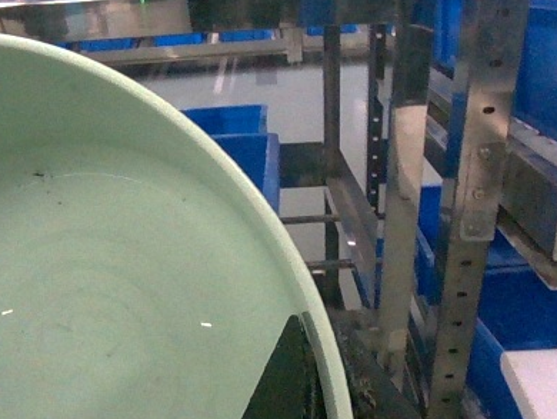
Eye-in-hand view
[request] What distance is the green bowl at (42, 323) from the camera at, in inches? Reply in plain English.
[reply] The estimated depth of the green bowl at (42, 323) from the camera is 5 in.
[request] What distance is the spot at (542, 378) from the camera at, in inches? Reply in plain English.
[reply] The estimated depth of the spot at (542, 378) from the camera is 24 in.
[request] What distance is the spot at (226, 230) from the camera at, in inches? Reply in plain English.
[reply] The estimated depth of the spot at (226, 230) from the camera is 4 in.
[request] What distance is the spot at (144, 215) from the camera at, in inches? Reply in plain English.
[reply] The estimated depth of the spot at (144, 215) from the camera is 4 in.
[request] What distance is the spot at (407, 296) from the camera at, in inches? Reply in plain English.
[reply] The estimated depth of the spot at (407, 296) from the camera is 29 in.
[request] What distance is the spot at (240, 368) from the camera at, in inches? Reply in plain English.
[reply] The estimated depth of the spot at (240, 368) from the camera is 4 in.
